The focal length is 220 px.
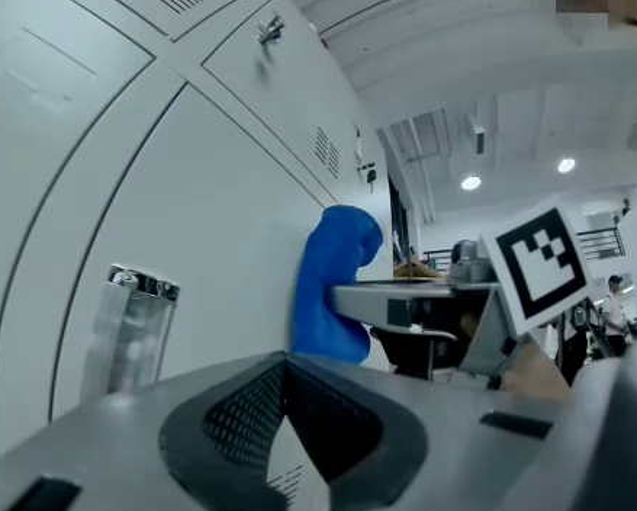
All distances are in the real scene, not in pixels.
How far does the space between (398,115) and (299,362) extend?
1.788 metres

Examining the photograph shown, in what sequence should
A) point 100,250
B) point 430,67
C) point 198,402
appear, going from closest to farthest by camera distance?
point 198,402, point 100,250, point 430,67

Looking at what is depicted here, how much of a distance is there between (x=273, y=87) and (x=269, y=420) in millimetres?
312

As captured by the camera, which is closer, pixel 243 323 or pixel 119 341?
pixel 119 341

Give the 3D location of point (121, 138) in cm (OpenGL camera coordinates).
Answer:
(-11.3, 6.8, -8.6)

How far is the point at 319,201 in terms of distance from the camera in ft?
0.920

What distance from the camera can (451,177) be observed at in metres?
4.839

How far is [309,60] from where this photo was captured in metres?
0.326

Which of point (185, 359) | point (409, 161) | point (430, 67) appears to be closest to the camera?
point (185, 359)

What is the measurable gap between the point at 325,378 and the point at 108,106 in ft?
0.616

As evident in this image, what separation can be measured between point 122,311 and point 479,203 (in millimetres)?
7118

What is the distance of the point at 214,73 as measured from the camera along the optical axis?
0.145m

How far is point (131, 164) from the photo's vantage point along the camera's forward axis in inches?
3.67

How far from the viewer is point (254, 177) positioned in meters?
0.183

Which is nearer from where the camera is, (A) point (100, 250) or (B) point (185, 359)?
(A) point (100, 250)

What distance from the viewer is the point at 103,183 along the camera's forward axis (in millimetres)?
80

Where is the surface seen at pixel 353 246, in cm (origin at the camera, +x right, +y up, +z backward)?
(3.3, 0.9, -20.6)

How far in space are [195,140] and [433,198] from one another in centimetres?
648.9

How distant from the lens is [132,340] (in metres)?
0.090

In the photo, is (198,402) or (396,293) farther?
(396,293)

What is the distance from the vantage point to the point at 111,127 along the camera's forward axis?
0.262 ft

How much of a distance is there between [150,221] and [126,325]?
0.061 meters

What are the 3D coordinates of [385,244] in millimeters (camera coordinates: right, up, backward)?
(168, 26, -549)
